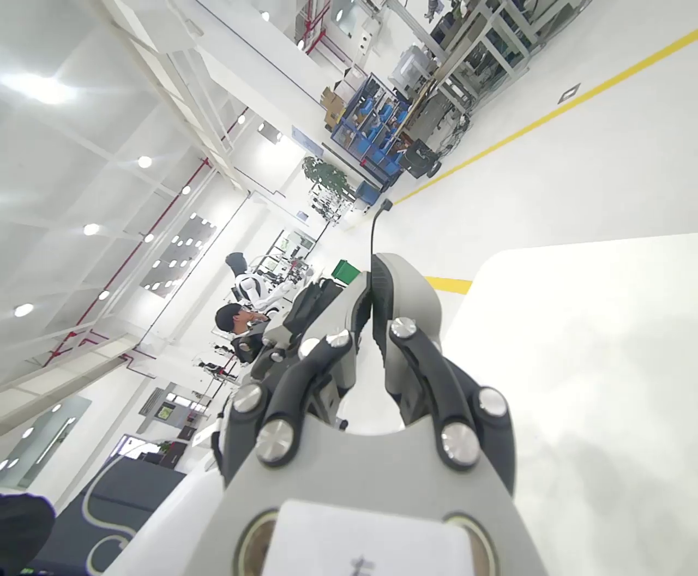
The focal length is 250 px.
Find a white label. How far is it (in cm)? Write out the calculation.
Location: (316, 539)
Edge pixels: (272, 538), (468, 538)
Size in the image = 468 − 272 = 196 px
Real size ≈ 3.5 cm
Depth = focal length × real size / size in the image = 250 × 3.5 / 196 = 4.5 cm
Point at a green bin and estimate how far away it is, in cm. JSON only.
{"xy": [345, 273], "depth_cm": 266.9}
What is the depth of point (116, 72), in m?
3.64
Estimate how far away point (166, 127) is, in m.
4.86
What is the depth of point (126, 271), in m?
5.43
